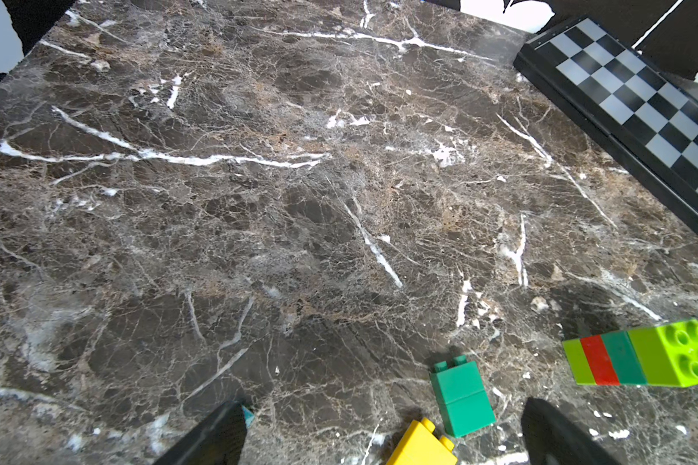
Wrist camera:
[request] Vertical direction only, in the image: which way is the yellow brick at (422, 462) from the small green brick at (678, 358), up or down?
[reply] down
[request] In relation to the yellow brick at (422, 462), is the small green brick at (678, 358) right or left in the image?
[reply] right
